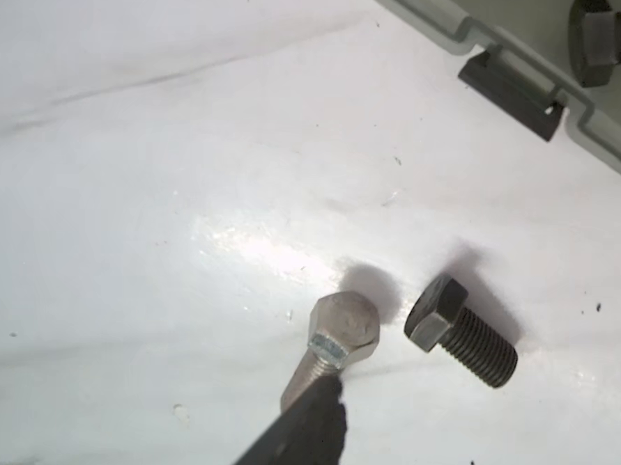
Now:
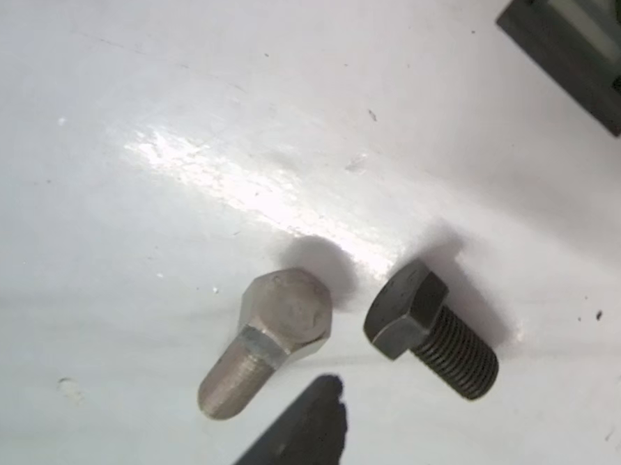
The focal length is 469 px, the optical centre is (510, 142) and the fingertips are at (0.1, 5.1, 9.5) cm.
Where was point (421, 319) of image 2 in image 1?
[445, 315]
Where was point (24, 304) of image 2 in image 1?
[146, 343]
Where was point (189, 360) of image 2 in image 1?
[272, 379]
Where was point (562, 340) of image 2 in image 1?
[571, 332]
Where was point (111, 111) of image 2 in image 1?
[209, 182]
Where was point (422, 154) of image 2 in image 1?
[439, 187]
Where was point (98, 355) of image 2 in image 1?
[203, 381]
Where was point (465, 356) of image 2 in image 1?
[487, 348]
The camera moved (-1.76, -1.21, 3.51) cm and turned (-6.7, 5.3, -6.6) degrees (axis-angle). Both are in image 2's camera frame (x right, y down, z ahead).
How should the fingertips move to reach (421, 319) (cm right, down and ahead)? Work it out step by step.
Match in image 1: (445, 315)
Lens distortion: small
Without the rotation = (445, 315) rotated by (6.7, -5.3, 6.6) degrees = (387, 247)
Shift in y = 247 - 319 = -72 px
Pixels from centre = 247 - 142 = 105 px
Depth = (focal length * move down - pixels from centre * move ahead) / shift = (469 * (-1.21) - 105 * 3.51) / (-72) = (-567.49 - 368.55) / (-72) = -936.04 / (-72) = 13.0 cm
Right of the camera ~ -2.5 cm
Down from the camera ~ 4.6 cm
From the fingertips = (right, down, depth) - fingertips = (-2.5, 4.6, 13.0) - (0.1, 5.1, 9.5) = (-2.6, -0.5, 3.5) cm
If I closed now, would that point be between the fingertips? no
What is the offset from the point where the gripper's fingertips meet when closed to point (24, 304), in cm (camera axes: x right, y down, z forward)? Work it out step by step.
Match in image 1: (146, 343)
Lens distortion: small, but non-square pixels can throw off triangulation
Depth by eye ~ 15.4 cm
Right of the camera ~ -16.0 cm
Down from the camera ~ 5.0 cm
From the fingertips = (right, down, depth) - fingertips = (-16.0, 5.0, 15.4) - (0.1, 5.1, 9.5) = (-16.1, -0.1, 5.9) cm
If I closed now, would that point be between the fingertips? no
